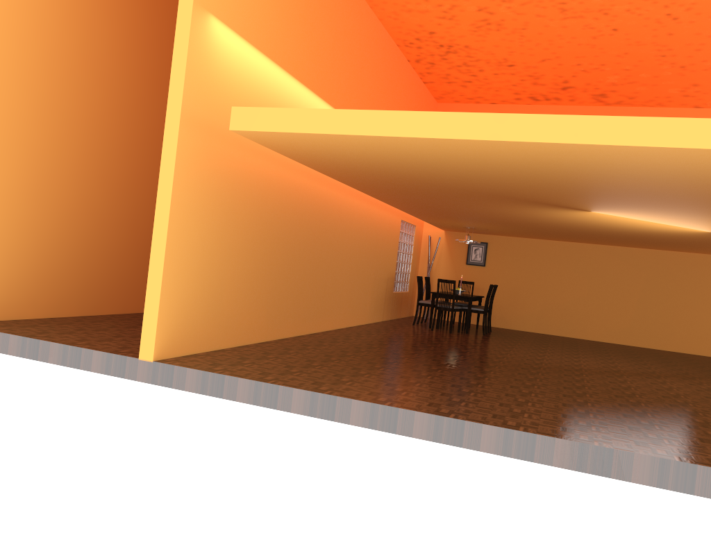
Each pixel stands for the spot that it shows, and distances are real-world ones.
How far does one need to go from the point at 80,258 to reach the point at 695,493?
5777 millimetres

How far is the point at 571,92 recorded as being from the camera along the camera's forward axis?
34.4ft

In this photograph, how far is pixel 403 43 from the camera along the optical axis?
29.8 feet

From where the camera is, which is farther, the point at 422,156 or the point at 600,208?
the point at 600,208

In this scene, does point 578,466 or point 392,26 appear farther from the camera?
point 392,26

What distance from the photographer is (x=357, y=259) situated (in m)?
8.54

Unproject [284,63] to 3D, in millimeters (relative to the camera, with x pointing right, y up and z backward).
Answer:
(-683, 1950, -5911)

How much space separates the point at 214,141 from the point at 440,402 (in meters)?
2.68

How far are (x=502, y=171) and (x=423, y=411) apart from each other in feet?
6.58

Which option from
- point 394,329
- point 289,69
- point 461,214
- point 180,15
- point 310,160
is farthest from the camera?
point 394,329

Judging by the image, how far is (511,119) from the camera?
3.72 m

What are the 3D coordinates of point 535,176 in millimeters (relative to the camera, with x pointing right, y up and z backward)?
(1413, 705, -4830)

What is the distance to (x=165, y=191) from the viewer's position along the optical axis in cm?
451

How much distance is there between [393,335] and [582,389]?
10.1 ft

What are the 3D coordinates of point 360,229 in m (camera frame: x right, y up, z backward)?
(0.07, 0.52, -8.54)

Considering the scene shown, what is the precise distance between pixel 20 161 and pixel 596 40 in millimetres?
7076

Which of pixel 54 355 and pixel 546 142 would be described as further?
pixel 54 355

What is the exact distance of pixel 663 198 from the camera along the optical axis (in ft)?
17.1

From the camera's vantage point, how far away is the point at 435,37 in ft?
28.5

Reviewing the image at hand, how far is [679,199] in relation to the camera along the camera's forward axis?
5148mm

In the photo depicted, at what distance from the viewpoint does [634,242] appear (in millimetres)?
9751

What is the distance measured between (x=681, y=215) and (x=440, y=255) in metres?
6.04

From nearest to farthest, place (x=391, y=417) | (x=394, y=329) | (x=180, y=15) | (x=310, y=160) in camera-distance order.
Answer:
1. (x=391, y=417)
2. (x=180, y=15)
3. (x=310, y=160)
4. (x=394, y=329)
